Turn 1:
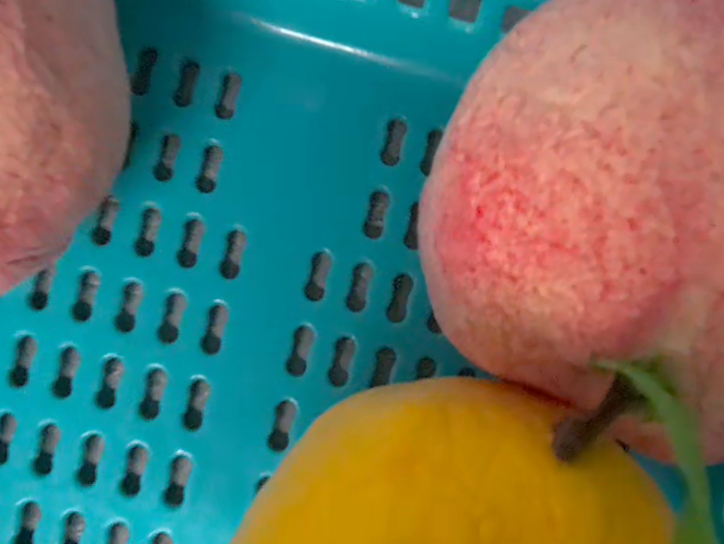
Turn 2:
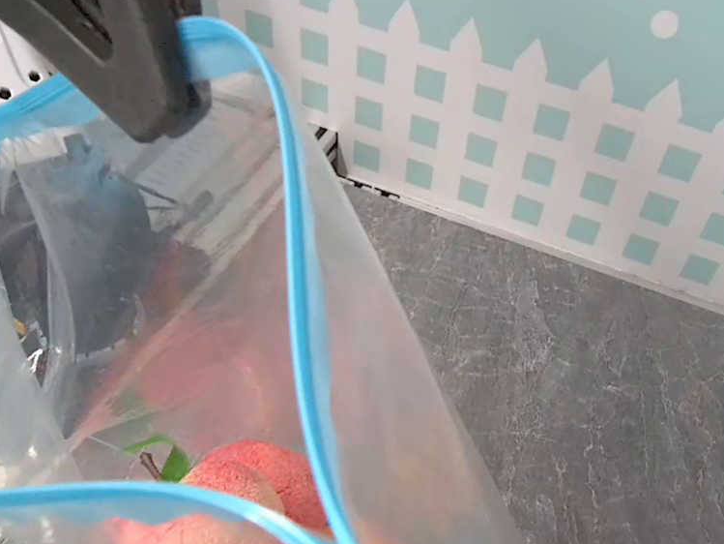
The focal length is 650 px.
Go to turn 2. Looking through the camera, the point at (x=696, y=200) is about fifty-seven centimetres away.
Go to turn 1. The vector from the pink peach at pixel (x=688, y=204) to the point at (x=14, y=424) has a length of fourteen centimetres.
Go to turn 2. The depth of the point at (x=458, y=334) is fifty-two centimetres.
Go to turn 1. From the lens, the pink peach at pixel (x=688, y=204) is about seven centimetres away.
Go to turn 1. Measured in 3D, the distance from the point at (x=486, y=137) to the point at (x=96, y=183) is seven centimetres.
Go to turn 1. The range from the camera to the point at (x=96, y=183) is twelve centimetres.
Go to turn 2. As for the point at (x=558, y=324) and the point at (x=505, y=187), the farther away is the point at (x=505, y=187).
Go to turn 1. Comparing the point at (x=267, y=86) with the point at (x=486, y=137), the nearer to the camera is the point at (x=486, y=137).
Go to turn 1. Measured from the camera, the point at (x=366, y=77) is fourteen centimetres away.
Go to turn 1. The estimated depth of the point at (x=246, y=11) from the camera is fourteen centimetres.
